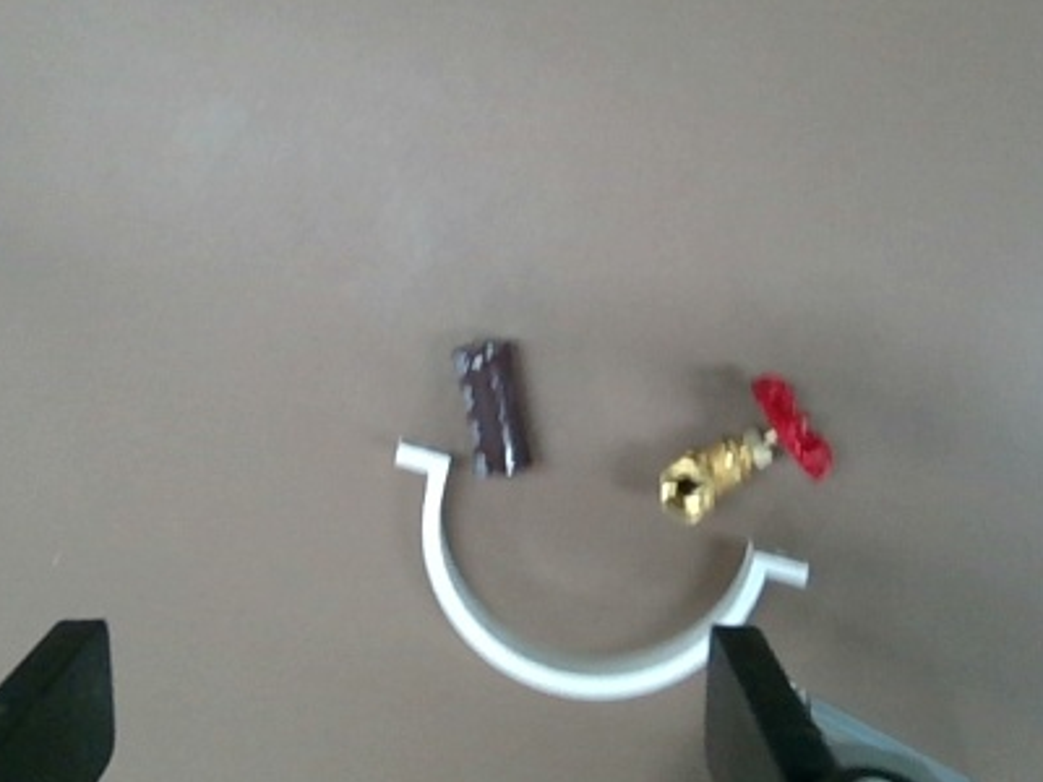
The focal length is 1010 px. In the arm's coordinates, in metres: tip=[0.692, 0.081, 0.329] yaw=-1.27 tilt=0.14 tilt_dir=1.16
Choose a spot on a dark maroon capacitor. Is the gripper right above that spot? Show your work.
Dark maroon capacitor: pixel (491, 376)
Going straight down, the gripper lands at: (524, 429)
Gap right in the image ≈ -0.014 m
Gap up in the image ≈ 0.026 m
Image right, in the arm's axes = (cos(yaw), sin(yaw)) = (cos(-1.27), sin(-1.27)) = (0.296, -0.955)
Image up, in the arm's axes = (-sin(yaw), cos(yaw)) = (0.955, 0.296)
Move = gap right × image right + gap up × image up = -0.014 × (0.296, -0.955) + 0.026 × (0.955, 0.296) = (0.021, 0.021) m
Goal = tip + move = (0.692, 0.081) + (0.021, 0.021) = (0.713, 0.102) m
Distance to move = √(0.021² + 0.021²) = 0.030 m
Lined up (within 0.02 m)? 0.030 ≥ 0.02, so no
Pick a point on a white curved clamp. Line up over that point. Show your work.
White curved clamp: pixel (647, 671)
Going straight down, the gripper lands at: (524, 429)
Gap right in the image ≈ 0.056 m
Gap up in the image ≈ -0.115 m
Image right, in the arm's axes = (cos(yaw), sin(yaw)) = (cos(-1.27), sin(-1.27)) = (0.296, -0.955)
Image up, in the arm's axes = (-sin(yaw), cos(yaw)) = (0.955, 0.296)
Move = gap right × image right + gap up × image up = 0.056 × (0.296, -0.955) + (-0.115) × (0.955, 0.296) = (-0.093, -0.088) m
Goal = tip + move = (0.692, 0.081) + (-0.093, -0.088) = (0.599, -0.007) m
Distance to move = √((-0.093)² + (-0.088)²) = 0.128 m
Already lined up (within 0.02 m)? 0.128 ≥ 0.02, so no
